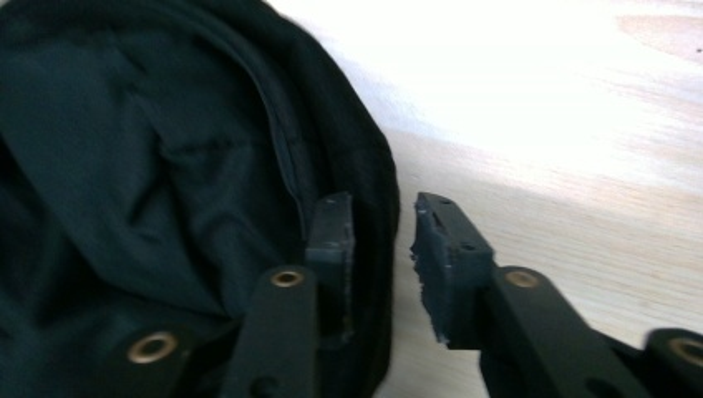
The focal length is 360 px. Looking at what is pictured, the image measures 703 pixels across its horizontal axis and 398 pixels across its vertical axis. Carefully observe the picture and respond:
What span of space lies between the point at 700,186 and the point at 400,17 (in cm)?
13.9

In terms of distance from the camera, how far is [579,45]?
150mm

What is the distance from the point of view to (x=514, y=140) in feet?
0.495

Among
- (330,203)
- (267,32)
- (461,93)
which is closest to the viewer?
(330,203)

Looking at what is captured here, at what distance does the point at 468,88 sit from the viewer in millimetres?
157

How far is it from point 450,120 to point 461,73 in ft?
0.071

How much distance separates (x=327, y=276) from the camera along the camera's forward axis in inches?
2.98

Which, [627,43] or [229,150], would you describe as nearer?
[229,150]

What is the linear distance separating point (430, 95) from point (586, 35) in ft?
0.224

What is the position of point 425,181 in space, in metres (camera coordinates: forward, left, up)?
(0.156, -0.032, 0.007)

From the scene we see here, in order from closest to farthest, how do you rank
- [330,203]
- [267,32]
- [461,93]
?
[330,203] → [267,32] → [461,93]

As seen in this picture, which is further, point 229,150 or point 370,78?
point 370,78

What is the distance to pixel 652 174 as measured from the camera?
14.0 centimetres

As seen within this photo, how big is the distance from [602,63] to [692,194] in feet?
0.201

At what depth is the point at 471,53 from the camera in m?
0.159

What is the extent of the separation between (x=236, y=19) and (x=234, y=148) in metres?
0.055

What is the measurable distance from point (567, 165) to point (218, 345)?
0.476ft

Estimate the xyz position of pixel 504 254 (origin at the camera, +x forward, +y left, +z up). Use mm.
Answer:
(147, -63, -23)

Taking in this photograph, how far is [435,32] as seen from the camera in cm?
16.3

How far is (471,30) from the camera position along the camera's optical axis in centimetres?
16.0

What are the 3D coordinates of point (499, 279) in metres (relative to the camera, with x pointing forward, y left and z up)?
(0.071, -0.029, -0.016)

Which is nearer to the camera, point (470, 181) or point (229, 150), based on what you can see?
point (229, 150)

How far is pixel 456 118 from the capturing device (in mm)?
157
